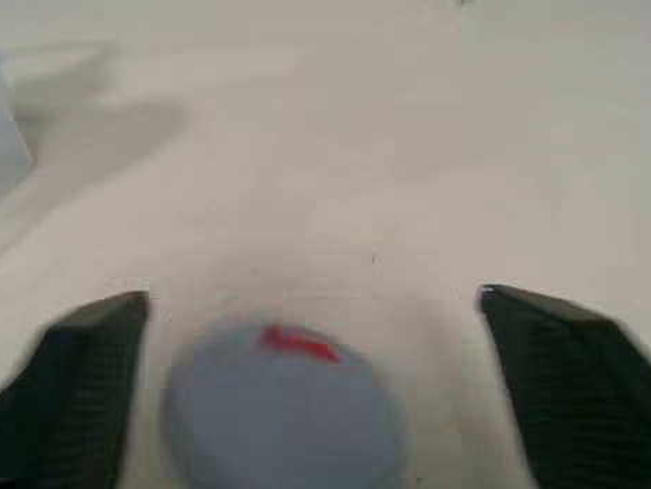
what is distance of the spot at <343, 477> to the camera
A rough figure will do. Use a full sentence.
Seen from the camera, the spot at <343, 477> lies at a depth of 9 centimeters.
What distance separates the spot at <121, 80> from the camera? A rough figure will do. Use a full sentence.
Seen from the camera, the spot at <121, 80> lies at a depth of 26 centimeters.
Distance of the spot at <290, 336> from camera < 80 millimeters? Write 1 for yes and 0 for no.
0
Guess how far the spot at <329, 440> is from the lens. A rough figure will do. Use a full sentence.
The range from the camera to the spot at <329, 440> is 10 centimeters.
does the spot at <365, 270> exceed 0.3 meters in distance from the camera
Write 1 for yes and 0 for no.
0
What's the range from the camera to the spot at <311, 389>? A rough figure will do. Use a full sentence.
The depth of the spot at <311, 389> is 10 centimeters.
